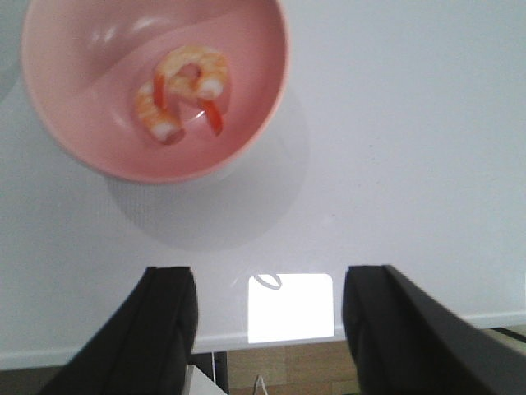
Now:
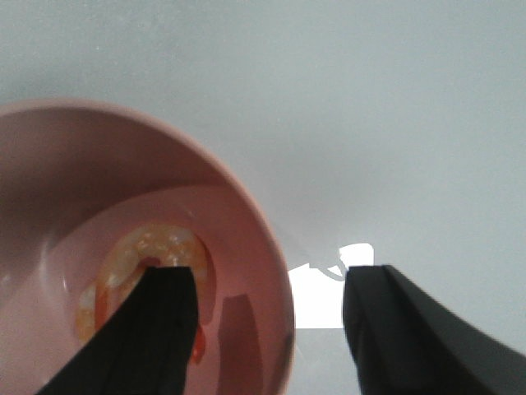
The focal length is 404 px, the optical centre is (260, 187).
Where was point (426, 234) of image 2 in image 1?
[367, 80]
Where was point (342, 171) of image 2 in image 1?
[314, 36]
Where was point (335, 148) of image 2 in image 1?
[310, 21]
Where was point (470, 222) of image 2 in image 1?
[393, 73]
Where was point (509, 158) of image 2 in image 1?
[415, 35]
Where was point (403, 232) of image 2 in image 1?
[352, 77]
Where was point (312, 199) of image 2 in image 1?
[295, 52]
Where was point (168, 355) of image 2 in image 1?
on the gripper
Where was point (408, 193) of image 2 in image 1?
[355, 53]
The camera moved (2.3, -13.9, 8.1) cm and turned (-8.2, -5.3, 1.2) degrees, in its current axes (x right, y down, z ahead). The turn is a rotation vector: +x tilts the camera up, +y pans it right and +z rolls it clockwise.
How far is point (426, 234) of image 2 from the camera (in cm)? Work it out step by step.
In image 1: (367, 80)
Lens distortion: small
Without the rotation = (367, 80) rotated by (8.2, 5.3, -1.2) degrees = (412, 8)
Shift in y = 8 - 234 = -226 px
Pixels from centre = 8 - 187 = -179 px
Depth = (focal length × move down - pixels from centre × move ahead) / shift = (404 × (-13.9) - (-179) × 8.1) / (-226) = (-5615.6 - (-1449.9)) / (-226) = -4165.7 / (-226) = 18.4 cm
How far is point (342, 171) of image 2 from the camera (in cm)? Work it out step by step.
In image 1: (314, 36)
Lens distortion: small
Without the rotation = (314, 36) rotated by (8.2, 5.3, -1.2) degrees = (354, -39)
Shift in y = -39 - 171 = -210 px
Pixels from centre = -39 - 187 = -226 px
Depth = (focal length × move down - pixels from centre × move ahead) / shift = (404 × (-13.9) - (-226) × 8.1) / (-210) = (-5615.6 - (-1830.6)) / (-210) = -3785 / (-210) = 18.0 cm
